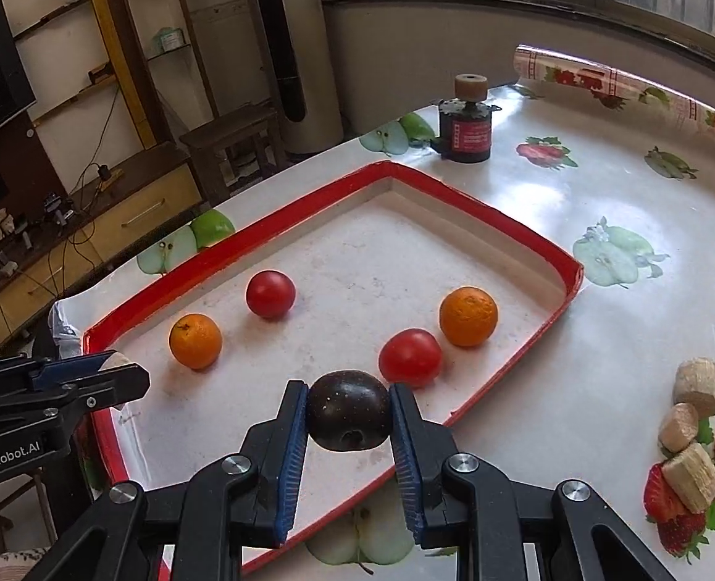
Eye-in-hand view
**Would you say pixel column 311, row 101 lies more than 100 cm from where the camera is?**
yes

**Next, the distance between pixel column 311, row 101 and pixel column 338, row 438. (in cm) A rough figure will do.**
200 cm

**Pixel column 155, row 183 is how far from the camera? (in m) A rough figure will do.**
1.50 m

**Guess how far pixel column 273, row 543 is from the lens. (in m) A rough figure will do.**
0.06 m

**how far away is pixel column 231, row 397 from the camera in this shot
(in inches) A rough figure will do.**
8 in

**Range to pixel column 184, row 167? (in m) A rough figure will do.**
1.56 m

